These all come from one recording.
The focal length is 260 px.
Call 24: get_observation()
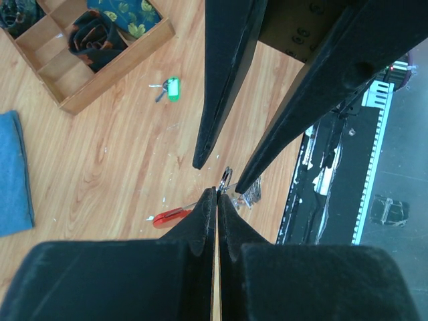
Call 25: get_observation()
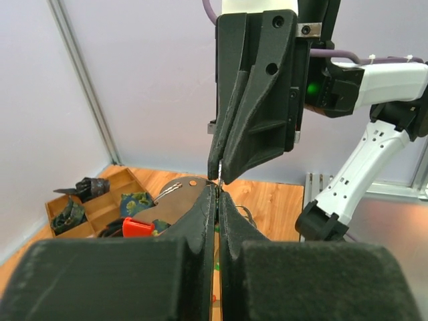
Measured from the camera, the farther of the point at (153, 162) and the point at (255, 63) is the point at (153, 162).
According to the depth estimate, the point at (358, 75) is 0.311 m from the camera.
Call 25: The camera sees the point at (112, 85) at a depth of 0.859 m.
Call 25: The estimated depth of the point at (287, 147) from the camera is 0.202 m.
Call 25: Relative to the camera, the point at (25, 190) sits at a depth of 0.721 m.
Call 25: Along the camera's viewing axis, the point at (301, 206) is 0.715 m out.
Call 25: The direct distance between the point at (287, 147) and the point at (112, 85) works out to 0.808 m.
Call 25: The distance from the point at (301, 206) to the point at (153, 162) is 0.566 m.
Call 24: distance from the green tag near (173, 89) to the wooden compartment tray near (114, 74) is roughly 0.116 m
